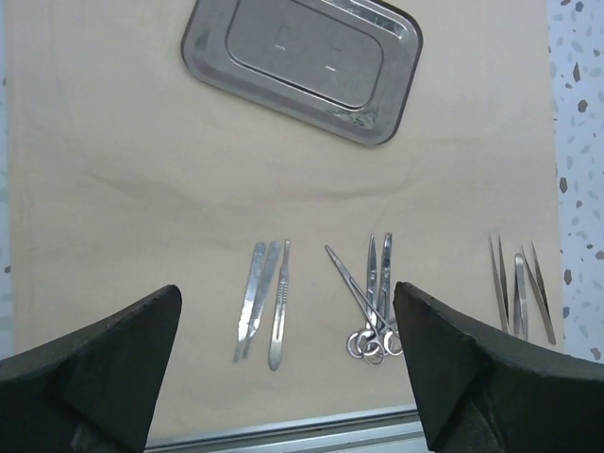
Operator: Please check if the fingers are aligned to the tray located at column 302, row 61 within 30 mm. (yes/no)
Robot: No
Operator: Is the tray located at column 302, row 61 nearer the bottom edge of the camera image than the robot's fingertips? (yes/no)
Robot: No.
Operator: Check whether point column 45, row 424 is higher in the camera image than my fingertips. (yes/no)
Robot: No.
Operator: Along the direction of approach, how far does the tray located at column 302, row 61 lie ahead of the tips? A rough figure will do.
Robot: 13 in more.
